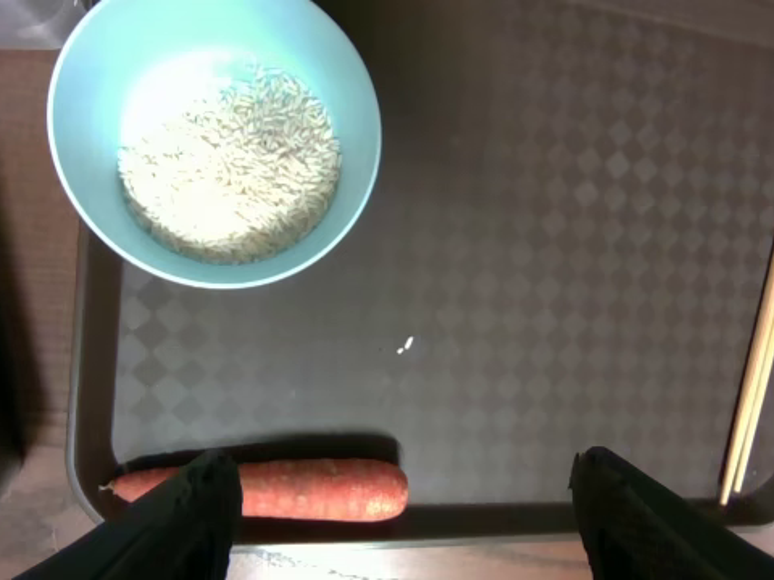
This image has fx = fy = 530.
Question: How far from the tips of my gripper is the black tray seen at (553, 250)?
Answer: 20.9 centimeters

Question: My fingers need to get to the pale blue bowl seen at (149, 47). Left or right, up or down, forward or back, by how much each?
Answer: left: 10.3 centimeters, up: 6.8 centimeters, forward: 16.3 centimeters

Question: The carrot seen at (339, 490) — how much sideways and how much up or down to line up?
Answer: left: 2.8 centimeters, down: 11.2 centimeters

